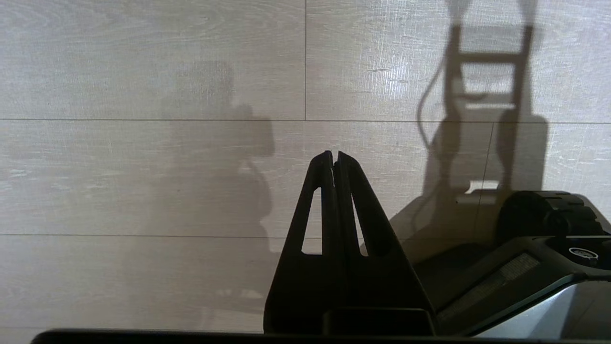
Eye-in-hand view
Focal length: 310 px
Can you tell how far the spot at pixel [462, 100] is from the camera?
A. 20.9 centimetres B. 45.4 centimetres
B. 45.4 centimetres

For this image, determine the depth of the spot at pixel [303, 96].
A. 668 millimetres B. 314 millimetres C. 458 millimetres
C. 458 millimetres

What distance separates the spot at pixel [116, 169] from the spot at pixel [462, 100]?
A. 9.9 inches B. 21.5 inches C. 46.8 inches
B. 21.5 inches

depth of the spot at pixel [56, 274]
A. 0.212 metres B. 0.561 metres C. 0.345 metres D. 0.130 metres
B. 0.561 metres

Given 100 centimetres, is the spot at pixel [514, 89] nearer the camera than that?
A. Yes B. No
A. Yes

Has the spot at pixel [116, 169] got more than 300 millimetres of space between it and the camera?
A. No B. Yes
B. Yes

